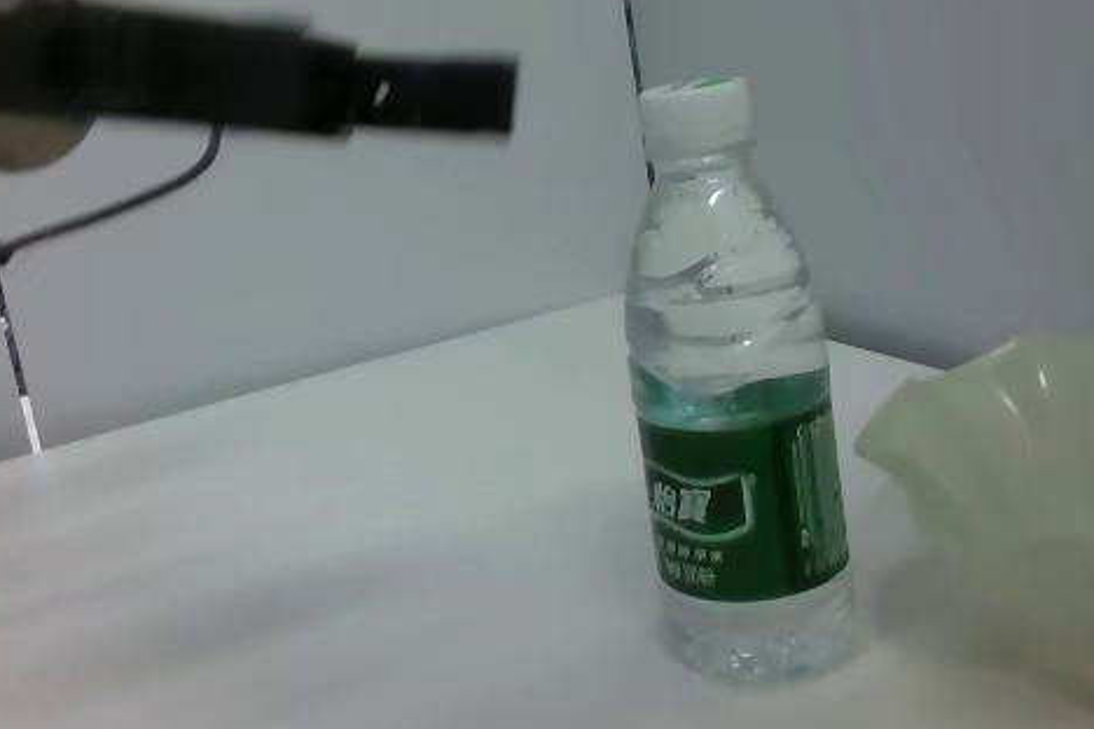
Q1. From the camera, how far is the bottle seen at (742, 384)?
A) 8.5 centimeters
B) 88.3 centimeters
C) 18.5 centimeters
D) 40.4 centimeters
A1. D

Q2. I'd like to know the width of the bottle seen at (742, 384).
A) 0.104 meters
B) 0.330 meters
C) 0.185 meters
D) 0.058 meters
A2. D

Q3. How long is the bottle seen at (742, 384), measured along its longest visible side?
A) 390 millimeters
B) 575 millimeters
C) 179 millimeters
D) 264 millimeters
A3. C

